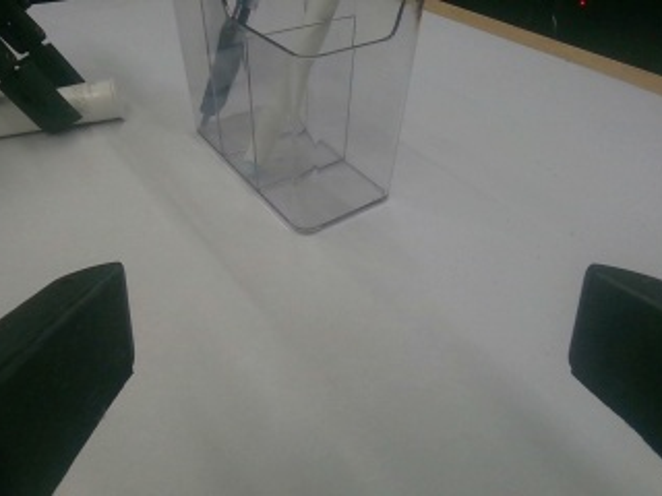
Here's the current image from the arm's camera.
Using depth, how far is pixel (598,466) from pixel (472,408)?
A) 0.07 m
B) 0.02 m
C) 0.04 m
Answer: C)
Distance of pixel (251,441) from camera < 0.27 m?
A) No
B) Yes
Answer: B)
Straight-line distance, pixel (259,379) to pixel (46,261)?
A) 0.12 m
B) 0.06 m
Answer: A)
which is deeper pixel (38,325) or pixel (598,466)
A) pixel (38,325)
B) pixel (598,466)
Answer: B)
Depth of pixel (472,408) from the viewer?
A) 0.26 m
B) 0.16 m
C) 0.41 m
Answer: B)
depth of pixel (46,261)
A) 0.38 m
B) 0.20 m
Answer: B)
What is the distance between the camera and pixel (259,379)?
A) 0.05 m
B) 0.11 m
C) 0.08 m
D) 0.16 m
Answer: D)
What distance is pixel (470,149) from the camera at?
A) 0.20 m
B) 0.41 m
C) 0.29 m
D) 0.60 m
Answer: C)
